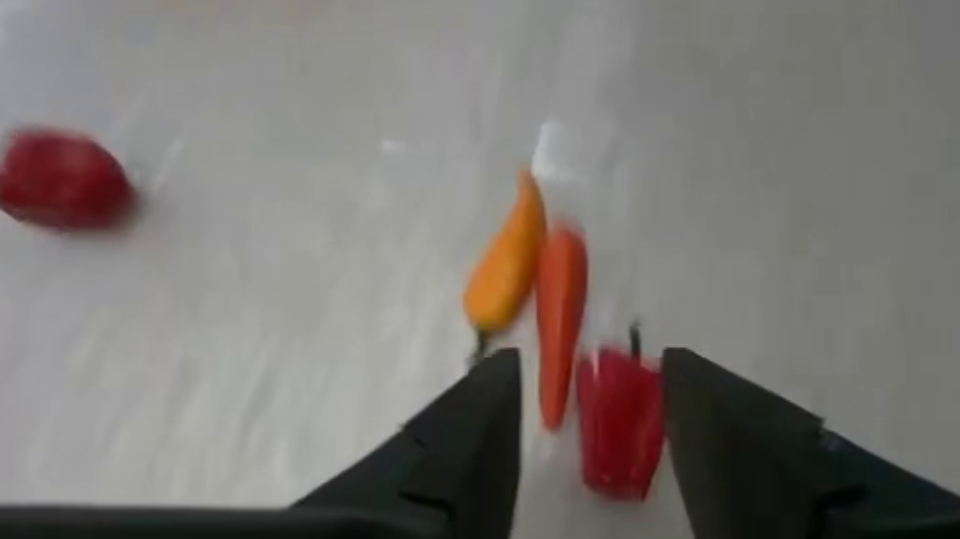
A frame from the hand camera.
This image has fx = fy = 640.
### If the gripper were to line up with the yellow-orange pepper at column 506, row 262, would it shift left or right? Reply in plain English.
Should be left.

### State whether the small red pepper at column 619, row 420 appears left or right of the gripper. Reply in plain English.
That's right.

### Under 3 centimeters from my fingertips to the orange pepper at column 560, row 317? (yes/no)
No

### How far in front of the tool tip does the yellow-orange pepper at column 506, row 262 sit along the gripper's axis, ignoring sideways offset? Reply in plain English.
The yellow-orange pepper at column 506, row 262 is 7.6 centimeters ahead.

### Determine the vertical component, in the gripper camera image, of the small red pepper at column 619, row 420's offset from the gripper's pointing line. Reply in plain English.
Estimate: 3.2 centimeters down.

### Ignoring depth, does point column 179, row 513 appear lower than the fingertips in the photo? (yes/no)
Yes.

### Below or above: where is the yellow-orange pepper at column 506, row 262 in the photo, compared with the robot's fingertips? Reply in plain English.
The yellow-orange pepper at column 506, row 262 appears above the robot's fingertips in the photo.

